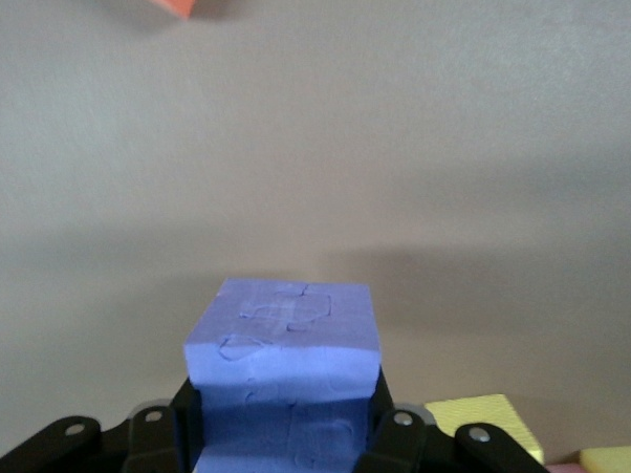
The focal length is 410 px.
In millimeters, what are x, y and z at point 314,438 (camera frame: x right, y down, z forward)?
(0, 65, 130)

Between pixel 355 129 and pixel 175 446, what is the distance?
0.710ft

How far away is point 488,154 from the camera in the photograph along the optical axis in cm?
26.7

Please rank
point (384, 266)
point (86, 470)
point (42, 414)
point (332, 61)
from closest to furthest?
point (86, 470), point (332, 61), point (384, 266), point (42, 414)

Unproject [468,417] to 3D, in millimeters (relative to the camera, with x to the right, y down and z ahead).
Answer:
(109, 130, 288)

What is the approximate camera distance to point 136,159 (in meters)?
0.274

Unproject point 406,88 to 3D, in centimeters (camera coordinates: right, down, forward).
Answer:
(5.8, -9.4, 25.9)

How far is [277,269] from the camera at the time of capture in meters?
0.288

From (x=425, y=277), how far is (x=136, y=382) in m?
0.233

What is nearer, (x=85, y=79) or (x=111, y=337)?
(x=85, y=79)

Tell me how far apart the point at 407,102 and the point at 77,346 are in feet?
0.981

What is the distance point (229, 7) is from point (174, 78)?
56 millimetres

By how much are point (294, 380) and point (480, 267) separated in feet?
0.658

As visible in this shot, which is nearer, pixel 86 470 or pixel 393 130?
pixel 86 470

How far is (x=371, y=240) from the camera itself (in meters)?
0.282

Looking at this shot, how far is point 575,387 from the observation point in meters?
0.302

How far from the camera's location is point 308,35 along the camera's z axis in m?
0.254

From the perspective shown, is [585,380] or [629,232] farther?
[585,380]

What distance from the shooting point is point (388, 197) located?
0.901 feet

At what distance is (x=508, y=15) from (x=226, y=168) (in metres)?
0.201

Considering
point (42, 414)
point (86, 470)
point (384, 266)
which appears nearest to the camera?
point (86, 470)

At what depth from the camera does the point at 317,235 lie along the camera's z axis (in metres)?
0.282

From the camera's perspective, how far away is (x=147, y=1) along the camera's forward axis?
0.253 meters
